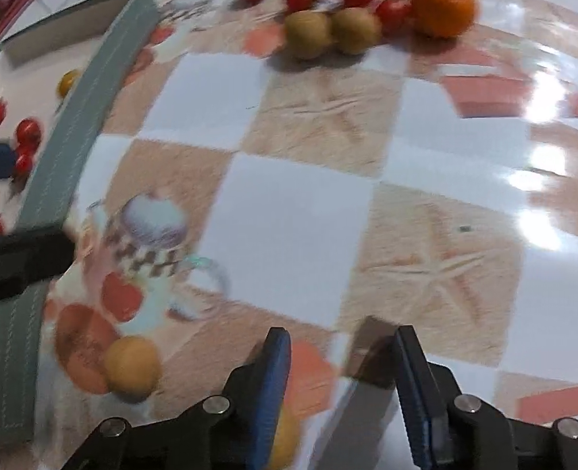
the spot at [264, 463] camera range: 72mm
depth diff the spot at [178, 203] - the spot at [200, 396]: 28mm
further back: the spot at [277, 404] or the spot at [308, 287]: The spot at [308, 287]
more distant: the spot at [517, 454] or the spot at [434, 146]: The spot at [434, 146]
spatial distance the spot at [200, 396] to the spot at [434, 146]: 145mm
